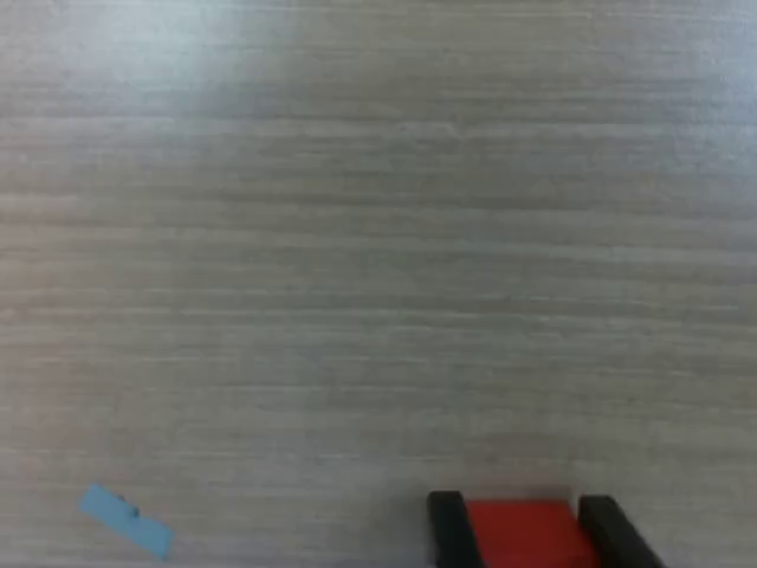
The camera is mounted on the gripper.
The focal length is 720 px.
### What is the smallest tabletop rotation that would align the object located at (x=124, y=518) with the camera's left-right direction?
33 degrees

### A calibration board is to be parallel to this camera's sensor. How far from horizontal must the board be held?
8 degrees

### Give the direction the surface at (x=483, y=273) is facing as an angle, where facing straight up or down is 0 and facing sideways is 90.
0 degrees

